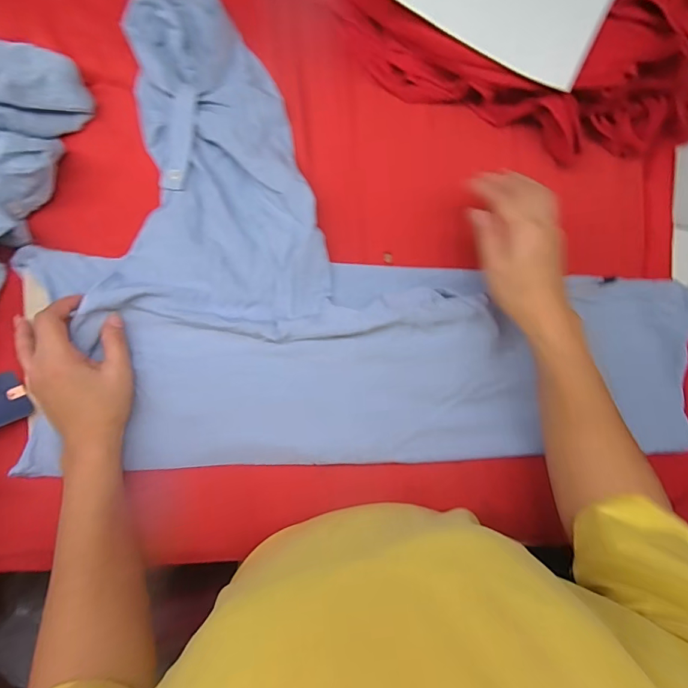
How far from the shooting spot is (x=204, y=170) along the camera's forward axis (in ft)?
1.312

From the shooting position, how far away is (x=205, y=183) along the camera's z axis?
0.400 m

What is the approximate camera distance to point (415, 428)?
0.402 meters

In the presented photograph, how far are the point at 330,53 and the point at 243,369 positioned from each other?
13.22 inches

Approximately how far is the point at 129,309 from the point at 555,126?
1.514 feet

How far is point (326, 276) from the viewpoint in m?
0.408

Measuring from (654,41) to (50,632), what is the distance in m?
0.715

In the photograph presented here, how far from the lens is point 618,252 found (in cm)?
46.7

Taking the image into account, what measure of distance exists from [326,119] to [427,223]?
0.148 metres

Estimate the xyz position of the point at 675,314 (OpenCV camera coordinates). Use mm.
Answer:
(363, -32, 429)

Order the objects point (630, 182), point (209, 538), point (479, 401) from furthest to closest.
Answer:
point (630, 182)
point (479, 401)
point (209, 538)

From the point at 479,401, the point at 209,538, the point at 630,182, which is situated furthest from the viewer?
the point at 630,182

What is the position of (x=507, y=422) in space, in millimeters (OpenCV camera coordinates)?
(180, 87, 431)

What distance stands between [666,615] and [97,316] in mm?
465

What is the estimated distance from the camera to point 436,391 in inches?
16.02

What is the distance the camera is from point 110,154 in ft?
1.331

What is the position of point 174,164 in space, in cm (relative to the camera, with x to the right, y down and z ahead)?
(-16.2, -17.1, 39.8)

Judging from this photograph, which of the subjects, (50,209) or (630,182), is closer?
(50,209)

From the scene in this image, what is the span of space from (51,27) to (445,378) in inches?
20.20

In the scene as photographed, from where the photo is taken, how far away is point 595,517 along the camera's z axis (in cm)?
30.4

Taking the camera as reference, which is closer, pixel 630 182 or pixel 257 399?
pixel 257 399

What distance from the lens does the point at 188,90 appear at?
39.1cm

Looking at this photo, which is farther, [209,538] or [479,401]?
[479,401]
